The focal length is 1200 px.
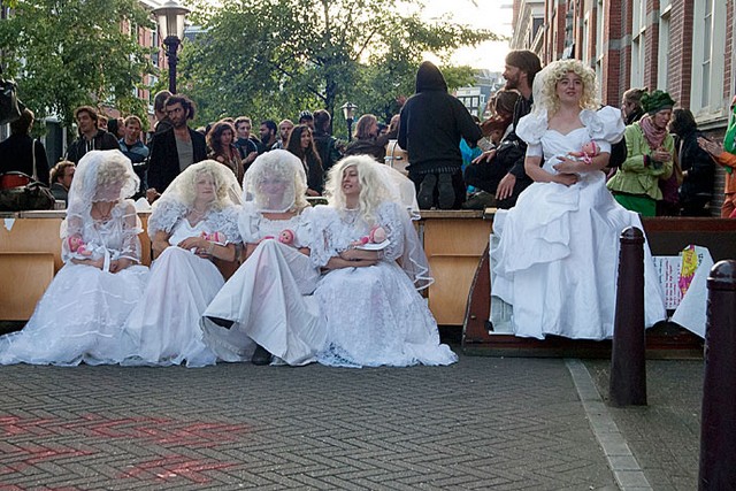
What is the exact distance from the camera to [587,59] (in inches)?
1216

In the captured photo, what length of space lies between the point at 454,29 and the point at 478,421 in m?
43.7

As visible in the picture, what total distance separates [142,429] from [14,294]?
14.1 feet

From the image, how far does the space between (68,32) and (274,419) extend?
3129 cm

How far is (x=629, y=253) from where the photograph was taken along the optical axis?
6.84 metres

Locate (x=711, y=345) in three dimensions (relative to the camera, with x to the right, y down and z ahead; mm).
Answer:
(1242, 362, 4352)

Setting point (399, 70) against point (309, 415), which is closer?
point (309, 415)

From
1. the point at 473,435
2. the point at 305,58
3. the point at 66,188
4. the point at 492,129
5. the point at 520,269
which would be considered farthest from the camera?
the point at 305,58

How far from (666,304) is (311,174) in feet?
22.8

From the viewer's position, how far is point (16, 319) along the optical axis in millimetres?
10258

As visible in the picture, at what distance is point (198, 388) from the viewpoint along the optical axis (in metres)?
7.73

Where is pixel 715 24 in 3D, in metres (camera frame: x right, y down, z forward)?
(4.46, -2.83, 15.43)

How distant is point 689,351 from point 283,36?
3941 centimetres

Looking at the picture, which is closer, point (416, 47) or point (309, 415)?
point (309, 415)

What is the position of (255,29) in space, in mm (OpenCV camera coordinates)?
(-4375, -8436, 46938)

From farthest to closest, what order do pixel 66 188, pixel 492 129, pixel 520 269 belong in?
pixel 66 188 → pixel 492 129 → pixel 520 269

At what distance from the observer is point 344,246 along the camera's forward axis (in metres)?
9.33

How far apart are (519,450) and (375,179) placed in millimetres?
3838

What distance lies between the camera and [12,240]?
33.8 feet

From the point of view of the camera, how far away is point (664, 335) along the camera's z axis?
895 centimetres

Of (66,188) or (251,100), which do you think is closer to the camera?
(66,188)

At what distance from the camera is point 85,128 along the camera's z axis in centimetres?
1346

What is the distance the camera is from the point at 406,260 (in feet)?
31.4
